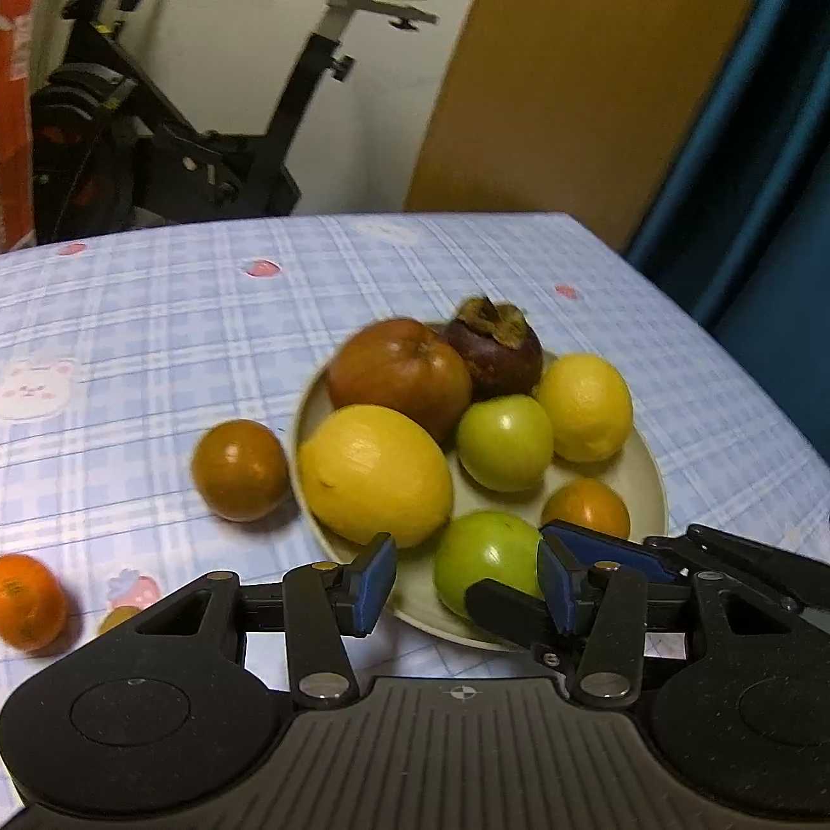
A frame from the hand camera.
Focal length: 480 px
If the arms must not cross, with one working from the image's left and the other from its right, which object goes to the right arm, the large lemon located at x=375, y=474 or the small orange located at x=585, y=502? The small orange.
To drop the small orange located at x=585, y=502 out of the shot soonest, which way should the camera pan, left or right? Left.
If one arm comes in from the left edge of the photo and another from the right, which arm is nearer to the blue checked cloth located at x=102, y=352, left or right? Left.
